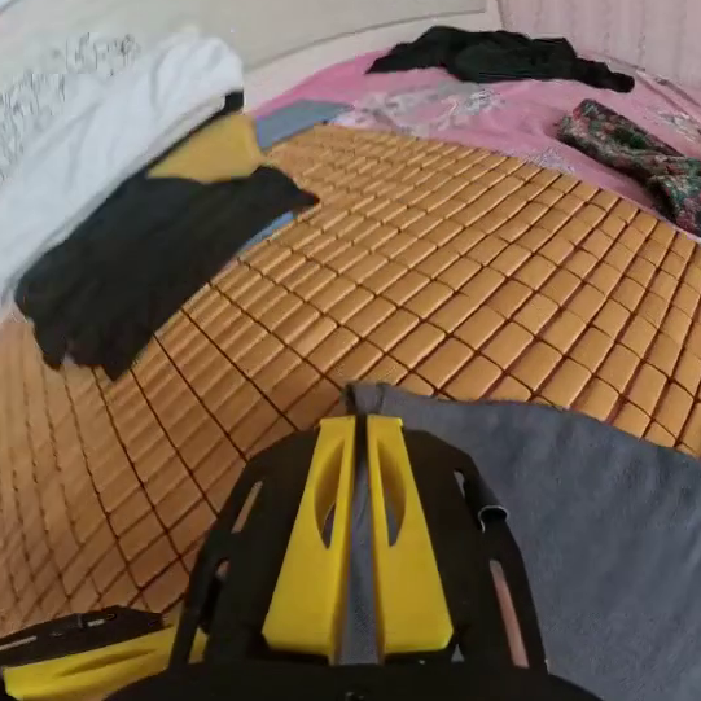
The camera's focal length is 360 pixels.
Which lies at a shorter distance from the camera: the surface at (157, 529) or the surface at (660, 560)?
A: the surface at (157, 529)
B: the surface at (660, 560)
B: the surface at (660, 560)
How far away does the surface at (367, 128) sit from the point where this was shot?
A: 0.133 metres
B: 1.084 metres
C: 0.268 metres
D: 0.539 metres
D: 0.539 metres
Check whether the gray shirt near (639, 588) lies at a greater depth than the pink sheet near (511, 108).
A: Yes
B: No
B: No
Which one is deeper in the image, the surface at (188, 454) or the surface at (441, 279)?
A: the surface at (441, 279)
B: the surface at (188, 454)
A: the surface at (441, 279)
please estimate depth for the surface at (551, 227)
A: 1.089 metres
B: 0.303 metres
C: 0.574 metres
B: 0.303 metres
